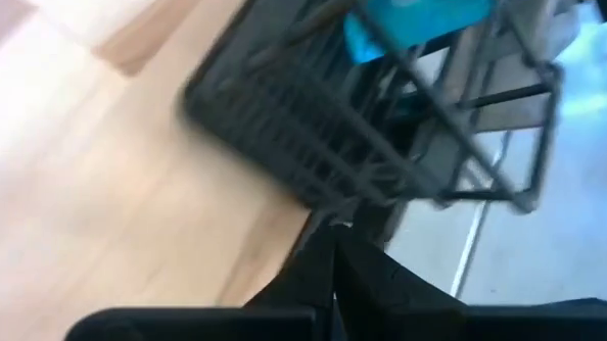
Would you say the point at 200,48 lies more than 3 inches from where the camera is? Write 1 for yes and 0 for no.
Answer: 1
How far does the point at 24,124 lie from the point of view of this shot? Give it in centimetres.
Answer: The point at 24,124 sits about 10.7 centimetres away.
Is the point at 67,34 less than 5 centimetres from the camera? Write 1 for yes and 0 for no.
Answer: 0
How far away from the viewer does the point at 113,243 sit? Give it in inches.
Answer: Around 4.7 inches.
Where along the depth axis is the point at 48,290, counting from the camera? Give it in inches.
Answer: I'd say 4.2 inches.
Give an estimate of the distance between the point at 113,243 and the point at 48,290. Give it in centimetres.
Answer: Approximately 2.3 centimetres.
